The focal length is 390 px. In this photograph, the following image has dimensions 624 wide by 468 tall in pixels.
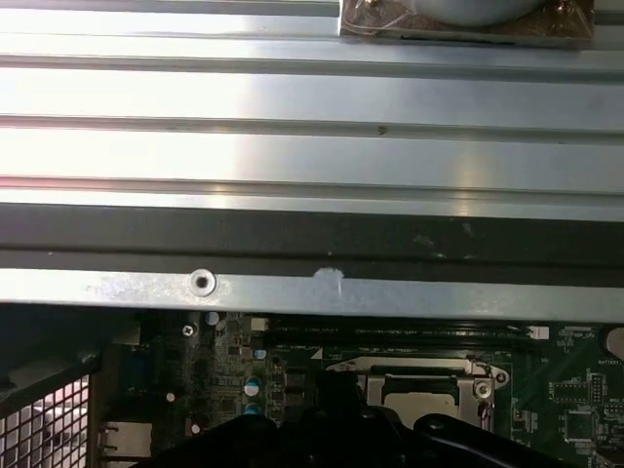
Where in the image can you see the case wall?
[312, 293]

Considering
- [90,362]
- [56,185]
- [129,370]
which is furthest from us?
[56,185]

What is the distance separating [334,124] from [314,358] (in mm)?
145

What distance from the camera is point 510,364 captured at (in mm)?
216

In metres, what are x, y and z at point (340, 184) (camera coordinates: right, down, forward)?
(0.020, -0.034, 0.246)

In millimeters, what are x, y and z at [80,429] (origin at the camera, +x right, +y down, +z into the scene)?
(-104, 87, 174)

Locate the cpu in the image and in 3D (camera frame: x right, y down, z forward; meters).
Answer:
[416, 388], at (0.058, 0.082, 0.210)

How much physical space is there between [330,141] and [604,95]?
7.18 inches

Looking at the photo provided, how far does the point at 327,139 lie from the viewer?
0.248 meters

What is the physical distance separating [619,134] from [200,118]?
271mm

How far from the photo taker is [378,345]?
216 mm

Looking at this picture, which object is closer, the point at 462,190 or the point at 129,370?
the point at 129,370

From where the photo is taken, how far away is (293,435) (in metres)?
0.105

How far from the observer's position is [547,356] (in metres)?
0.216

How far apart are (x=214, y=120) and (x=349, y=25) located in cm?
10.4

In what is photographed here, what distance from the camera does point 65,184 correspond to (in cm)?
24.2

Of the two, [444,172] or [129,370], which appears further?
[444,172]

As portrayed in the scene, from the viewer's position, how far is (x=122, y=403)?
20.3cm

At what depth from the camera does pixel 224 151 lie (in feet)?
0.806
